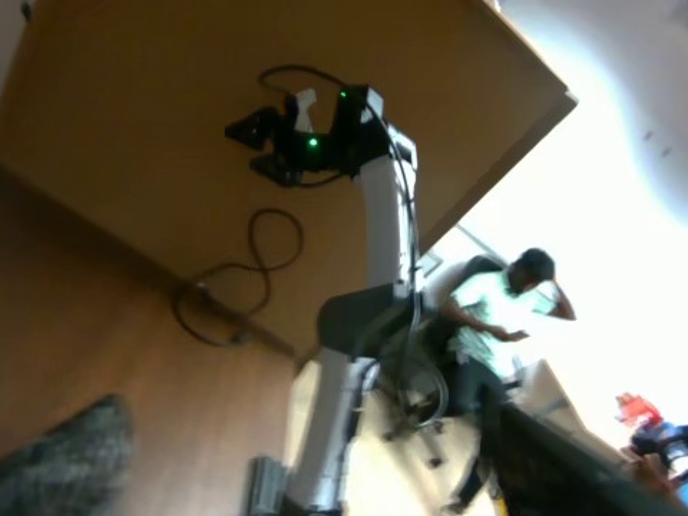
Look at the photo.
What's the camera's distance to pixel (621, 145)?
115.2 inches.
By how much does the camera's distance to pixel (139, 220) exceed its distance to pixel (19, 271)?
9.0 inches.
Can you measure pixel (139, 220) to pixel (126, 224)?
1.3 inches.
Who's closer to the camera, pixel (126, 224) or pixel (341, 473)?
Pixel (341, 473).
